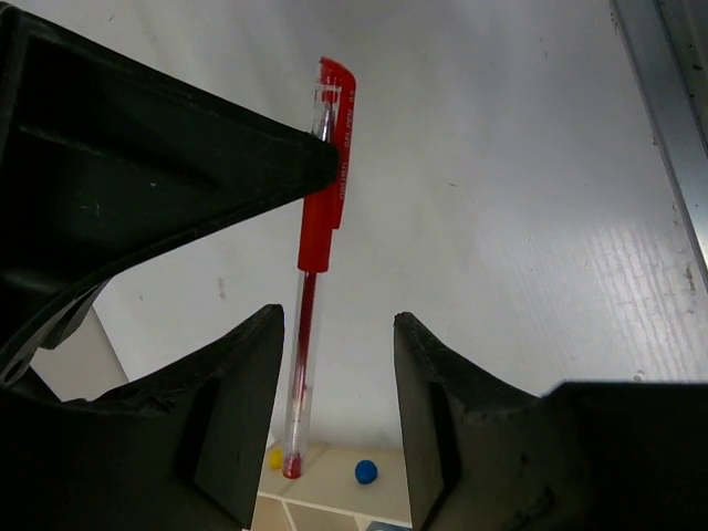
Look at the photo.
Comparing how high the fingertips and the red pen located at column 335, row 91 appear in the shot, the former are lower.
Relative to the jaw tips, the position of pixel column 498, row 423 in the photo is lower.
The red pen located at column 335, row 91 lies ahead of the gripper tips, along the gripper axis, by 0.04 m.
